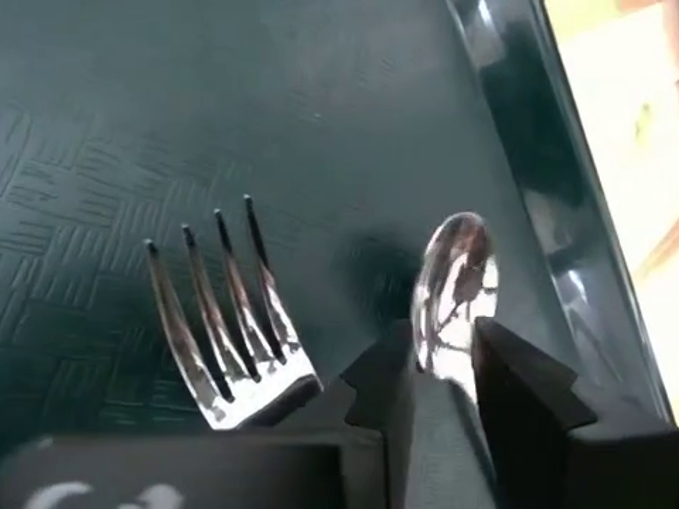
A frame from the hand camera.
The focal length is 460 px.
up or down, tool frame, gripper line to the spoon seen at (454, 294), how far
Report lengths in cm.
0.5 centimetres up
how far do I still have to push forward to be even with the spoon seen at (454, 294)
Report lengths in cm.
1.4 centimetres
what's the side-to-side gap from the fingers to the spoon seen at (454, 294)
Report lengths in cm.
0.4 centimetres to the right
